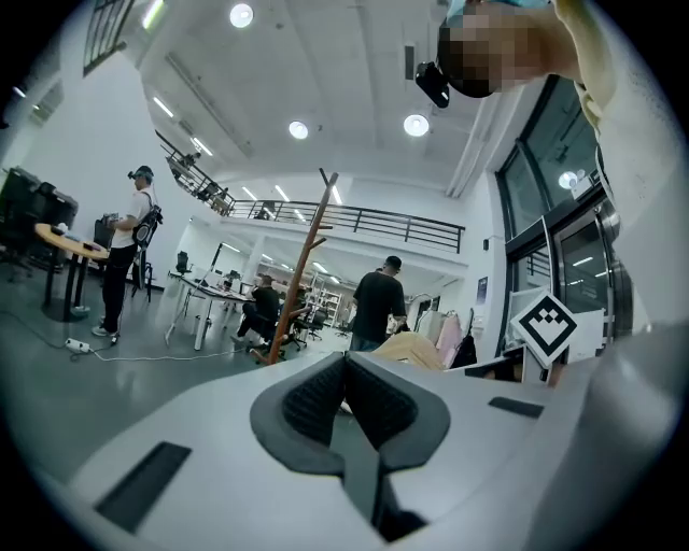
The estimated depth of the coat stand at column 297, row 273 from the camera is 64.7cm.
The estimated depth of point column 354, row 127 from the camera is 394.1cm.
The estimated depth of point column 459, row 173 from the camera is 325.4cm.
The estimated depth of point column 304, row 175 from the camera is 586.7cm.
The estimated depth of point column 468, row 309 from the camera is 273.0cm.
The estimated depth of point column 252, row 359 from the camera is 203.2cm.
